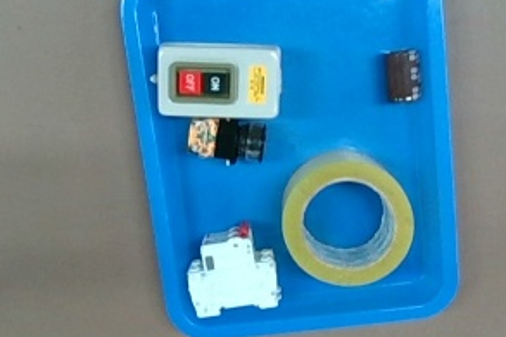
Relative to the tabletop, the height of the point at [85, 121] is 0.0 cm.
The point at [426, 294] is 2.4 cm above the tabletop.
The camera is 59.3 cm above the tabletop.
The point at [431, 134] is 2.4 cm above the tabletop.
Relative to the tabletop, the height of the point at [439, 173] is 2.7 cm.
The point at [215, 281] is 3.9 cm above the tabletop.
